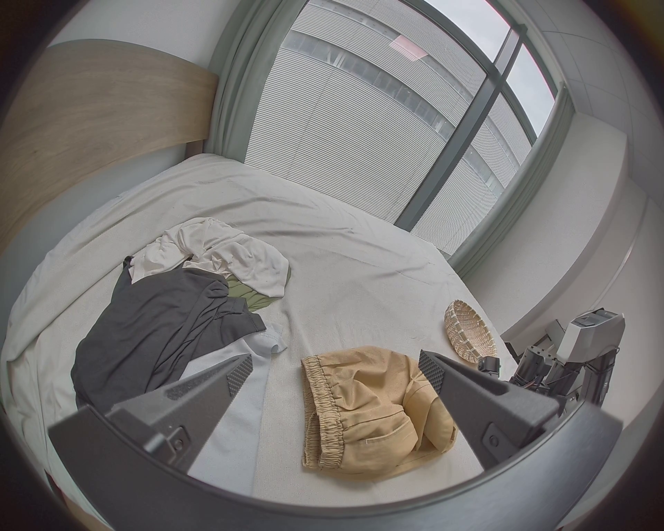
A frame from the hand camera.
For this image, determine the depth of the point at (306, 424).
8.8 inches, roughly.
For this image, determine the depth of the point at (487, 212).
55.0 inches, roughly.
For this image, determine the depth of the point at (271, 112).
34.2 inches, roughly.
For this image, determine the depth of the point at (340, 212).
39.5 inches, roughly.
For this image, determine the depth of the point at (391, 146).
43.5 inches, roughly.
